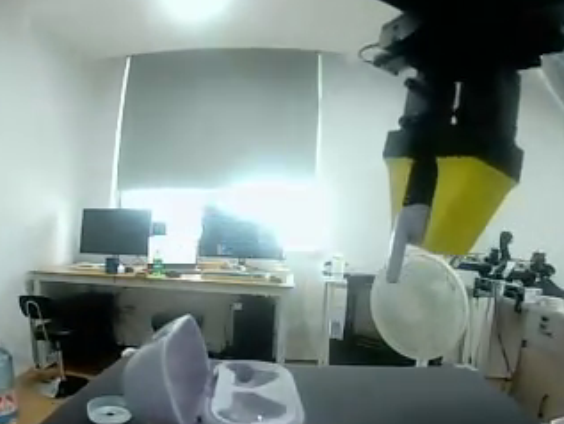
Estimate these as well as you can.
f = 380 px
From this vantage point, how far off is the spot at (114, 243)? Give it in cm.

approximately 236.5 centimetres

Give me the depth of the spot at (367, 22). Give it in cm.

approximately 233.9 centimetres

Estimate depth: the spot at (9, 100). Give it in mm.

approximately 1824 millimetres

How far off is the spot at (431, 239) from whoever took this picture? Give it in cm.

approximately 12.8 centimetres

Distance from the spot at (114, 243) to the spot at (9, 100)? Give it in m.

approximately 1.231 metres

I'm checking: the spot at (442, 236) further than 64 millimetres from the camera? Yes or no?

yes

